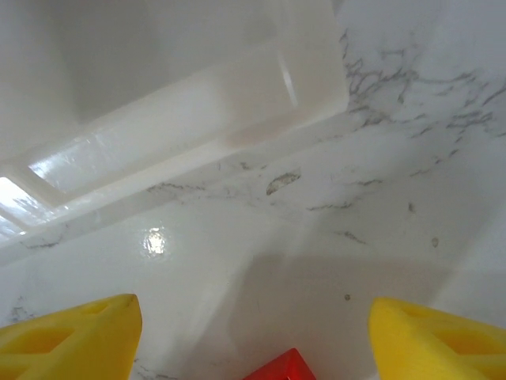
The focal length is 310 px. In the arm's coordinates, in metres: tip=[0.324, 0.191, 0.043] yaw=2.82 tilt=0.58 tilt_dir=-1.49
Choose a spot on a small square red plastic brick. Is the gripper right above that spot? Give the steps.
Small square red plastic brick: at (288, 366)
Where the gripper would land: (274, 291)
Error right in the picture ~ 0.006 m
Error up in the picture ~ -0.025 m
Picture right, in the arm's axes = (cos(yaw), sin(yaw)) = (cos(2.82), sin(2.82)) = (-0.949, 0.316)
Picture up, in the arm's axes = (-sin(yaw), cos(yaw)) = (-0.316, -0.949)
Move = error right * picture right + error up * picture up = 0.006 * (-0.949, 0.316) + (-0.025) * (-0.316, -0.949) = (0.002, 0.026) m
New position = tip + move = (0.324, 0.191) + (0.002, 0.026) = (0.326, 0.217) m
Distance to move = sqrt(0.002**2 + 0.026**2) = 0.026 m
Lined up (within 0.02 m)? 0.026 >= 0.02, so no
